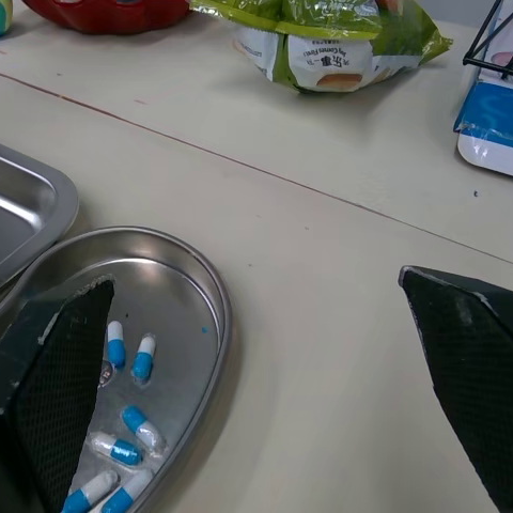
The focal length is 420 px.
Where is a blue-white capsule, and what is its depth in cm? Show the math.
Position in the image: (141, 368)
Opposite edges: (138, 378), (152, 335)
Size in pixels = sqrt((152 - 138)**2 + (378 - 335)**2) = 45 px
Actual size ~ 2.1 cm
Depth = focal length * actual size / size in pixels = 420 * 2.1 / 45 = 19.6 cm
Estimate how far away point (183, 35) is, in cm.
45.5
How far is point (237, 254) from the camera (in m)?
0.239
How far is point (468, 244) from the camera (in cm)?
25.2
